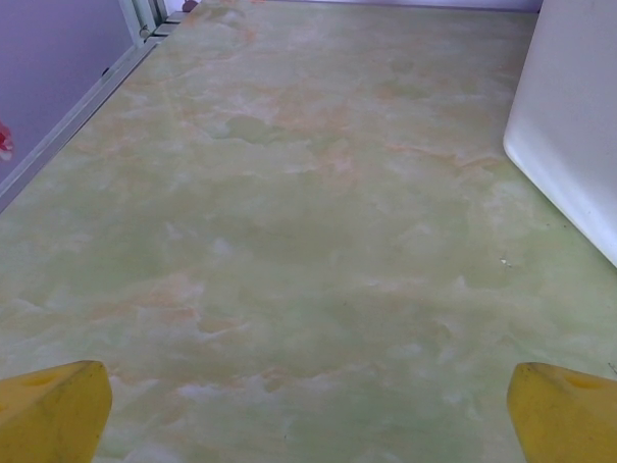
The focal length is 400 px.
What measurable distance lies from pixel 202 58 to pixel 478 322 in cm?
29.2

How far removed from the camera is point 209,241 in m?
0.204

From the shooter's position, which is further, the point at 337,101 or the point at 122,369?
the point at 337,101

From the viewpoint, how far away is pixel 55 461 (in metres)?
0.075

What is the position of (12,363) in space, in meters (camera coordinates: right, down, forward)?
(-0.124, 0.055, 0.164)

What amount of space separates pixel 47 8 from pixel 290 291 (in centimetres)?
32.5

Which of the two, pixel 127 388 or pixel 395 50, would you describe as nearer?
pixel 127 388

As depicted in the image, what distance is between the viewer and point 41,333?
0.173m

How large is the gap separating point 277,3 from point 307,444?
1.316 feet

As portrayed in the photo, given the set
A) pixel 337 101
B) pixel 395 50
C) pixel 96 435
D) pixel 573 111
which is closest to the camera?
pixel 96 435

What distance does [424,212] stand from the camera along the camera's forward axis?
0.698 ft

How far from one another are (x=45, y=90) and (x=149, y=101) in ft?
0.368

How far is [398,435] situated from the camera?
14.3 centimetres

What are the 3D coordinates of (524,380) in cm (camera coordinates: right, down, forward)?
(4.8, 3.3, 8.9)

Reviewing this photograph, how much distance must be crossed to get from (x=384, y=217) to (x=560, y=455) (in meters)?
0.144

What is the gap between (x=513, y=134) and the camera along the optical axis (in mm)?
223

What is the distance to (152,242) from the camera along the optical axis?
0.672 feet

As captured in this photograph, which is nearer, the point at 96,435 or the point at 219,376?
the point at 96,435

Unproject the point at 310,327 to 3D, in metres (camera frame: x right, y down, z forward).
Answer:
(0.001, 0.041, 0.172)

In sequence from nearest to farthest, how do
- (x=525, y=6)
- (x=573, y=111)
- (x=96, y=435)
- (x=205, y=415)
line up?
1. (x=96, y=435)
2. (x=205, y=415)
3. (x=573, y=111)
4. (x=525, y=6)

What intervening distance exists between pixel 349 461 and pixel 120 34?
0.443 m

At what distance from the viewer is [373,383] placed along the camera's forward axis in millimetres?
156

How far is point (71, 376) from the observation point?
0.080m
